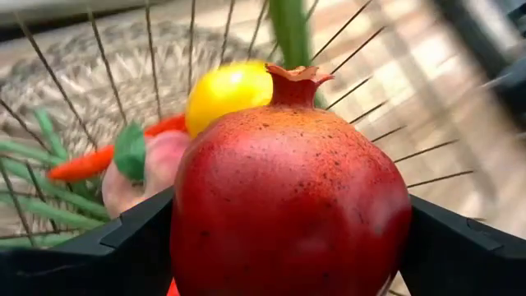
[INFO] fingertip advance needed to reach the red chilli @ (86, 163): 8.7 cm
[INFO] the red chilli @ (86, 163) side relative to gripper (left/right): left
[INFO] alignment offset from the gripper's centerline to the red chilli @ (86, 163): 14.5 cm to the left, then 2.2 cm down
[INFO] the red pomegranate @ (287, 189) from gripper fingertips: 4.7 cm
